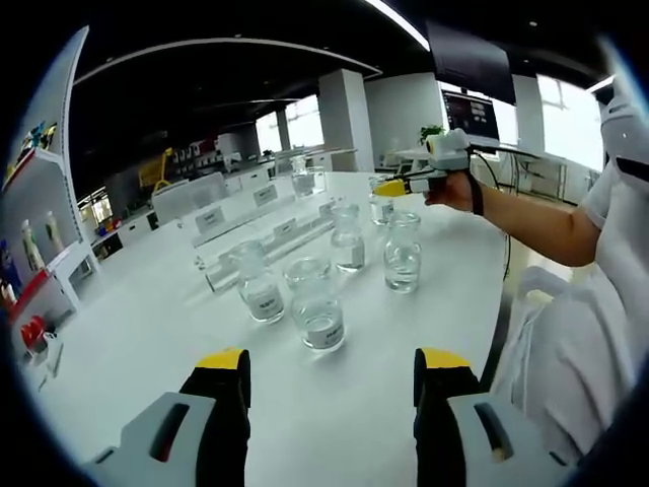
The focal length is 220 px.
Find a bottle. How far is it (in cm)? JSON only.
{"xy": [402, 254], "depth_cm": 23.3}
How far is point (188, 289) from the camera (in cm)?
31.7
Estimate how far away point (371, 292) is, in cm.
26.2
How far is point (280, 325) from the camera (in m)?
0.23
